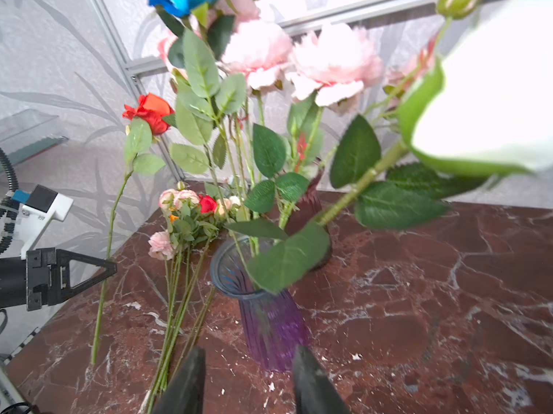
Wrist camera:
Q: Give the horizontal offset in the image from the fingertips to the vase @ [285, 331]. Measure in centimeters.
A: right 6.0cm
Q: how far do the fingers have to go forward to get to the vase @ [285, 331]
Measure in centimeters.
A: about 18.4cm
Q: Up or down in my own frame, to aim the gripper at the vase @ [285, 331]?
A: down
